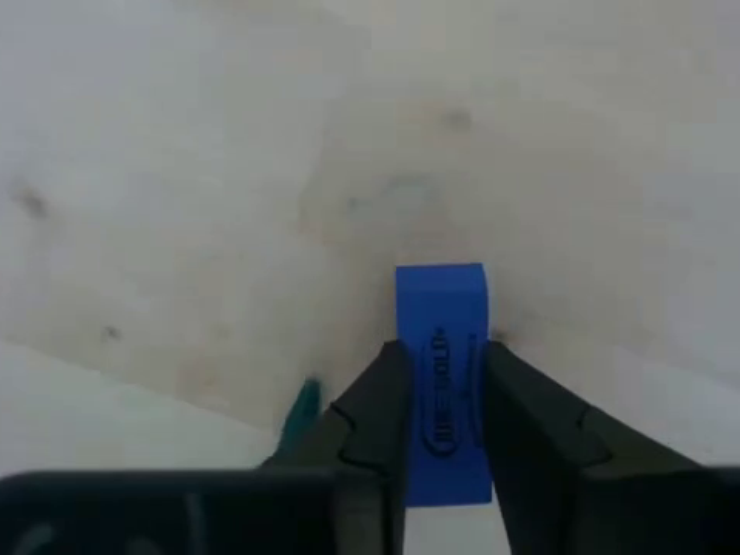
How far does the surface at (366, 413) lie from the point of view of this shot in m? A rough figure will do. Just the number. 0.07
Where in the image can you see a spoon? Not in this picture
Can the camera see the blue eraser right now? (Y/N) Y
